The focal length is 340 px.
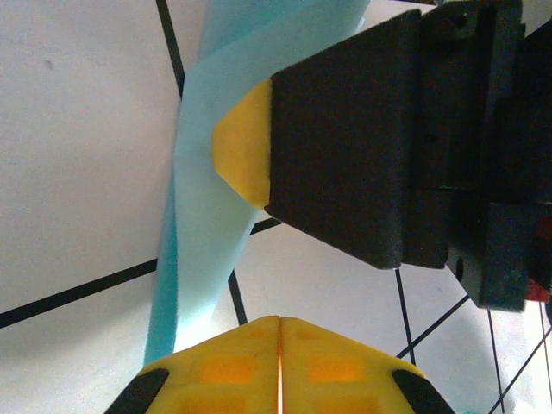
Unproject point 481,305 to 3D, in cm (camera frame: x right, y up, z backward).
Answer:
(4.4, -2.1, -7.2)

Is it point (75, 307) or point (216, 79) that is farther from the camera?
point (216, 79)

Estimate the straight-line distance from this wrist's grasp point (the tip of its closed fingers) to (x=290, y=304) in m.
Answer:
0.057

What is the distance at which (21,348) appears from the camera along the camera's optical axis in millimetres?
96

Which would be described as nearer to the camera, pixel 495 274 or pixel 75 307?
pixel 495 274

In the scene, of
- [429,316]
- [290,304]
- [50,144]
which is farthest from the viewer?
[429,316]

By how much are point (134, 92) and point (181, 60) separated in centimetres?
2.2

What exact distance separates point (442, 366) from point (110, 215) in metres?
0.222

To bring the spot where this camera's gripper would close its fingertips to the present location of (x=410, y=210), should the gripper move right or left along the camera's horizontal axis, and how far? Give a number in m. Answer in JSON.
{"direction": "right", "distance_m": 0.032}

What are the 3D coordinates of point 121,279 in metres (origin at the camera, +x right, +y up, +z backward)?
(-0.050, -0.023, -0.111)

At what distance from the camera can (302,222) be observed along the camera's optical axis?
88 millimetres

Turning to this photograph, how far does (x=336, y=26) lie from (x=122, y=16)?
102mm

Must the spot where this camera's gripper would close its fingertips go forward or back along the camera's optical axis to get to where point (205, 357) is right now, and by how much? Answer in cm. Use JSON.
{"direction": "back", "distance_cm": 2.5}

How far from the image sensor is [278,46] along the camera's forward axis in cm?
14.7

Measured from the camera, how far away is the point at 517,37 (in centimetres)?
6.7

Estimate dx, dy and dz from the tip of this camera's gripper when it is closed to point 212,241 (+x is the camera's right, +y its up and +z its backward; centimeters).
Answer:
(-2.5, 2.2, -3.6)

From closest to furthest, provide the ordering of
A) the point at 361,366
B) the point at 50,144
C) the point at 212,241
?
1. the point at 361,366
2. the point at 50,144
3. the point at 212,241

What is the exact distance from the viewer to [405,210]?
0.080m

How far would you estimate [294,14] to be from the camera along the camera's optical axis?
0.152m

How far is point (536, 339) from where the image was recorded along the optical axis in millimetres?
315

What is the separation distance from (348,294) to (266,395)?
121 mm

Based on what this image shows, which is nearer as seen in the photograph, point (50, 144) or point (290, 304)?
point (50, 144)

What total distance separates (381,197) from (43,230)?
9.4 centimetres

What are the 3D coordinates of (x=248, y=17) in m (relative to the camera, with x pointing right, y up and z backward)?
(-0.011, 0.078, -0.139)

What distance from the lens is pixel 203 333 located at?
0.127 metres

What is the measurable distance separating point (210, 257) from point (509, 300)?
9.3cm

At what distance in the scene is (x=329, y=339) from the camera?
76 millimetres
